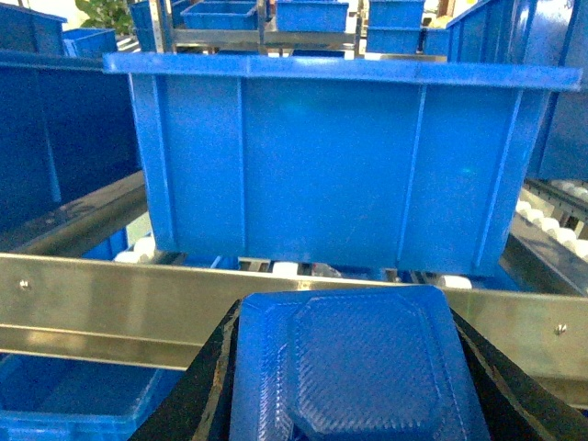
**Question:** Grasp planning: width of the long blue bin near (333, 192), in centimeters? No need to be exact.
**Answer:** 17 cm

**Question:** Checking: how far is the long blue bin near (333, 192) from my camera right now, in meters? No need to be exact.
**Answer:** 0.31 m

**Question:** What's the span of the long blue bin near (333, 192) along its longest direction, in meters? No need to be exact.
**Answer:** 0.31 m

